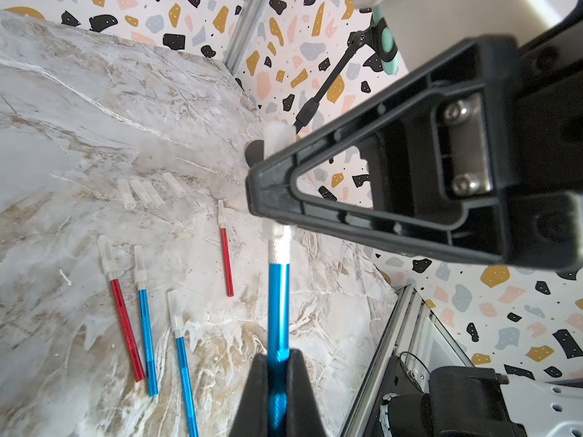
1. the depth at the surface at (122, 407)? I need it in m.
0.193 metres
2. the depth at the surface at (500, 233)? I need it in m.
0.085 metres
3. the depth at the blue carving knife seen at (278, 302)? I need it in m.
0.089 metres
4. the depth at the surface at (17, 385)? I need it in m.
0.162 metres
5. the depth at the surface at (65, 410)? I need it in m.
0.171 metres
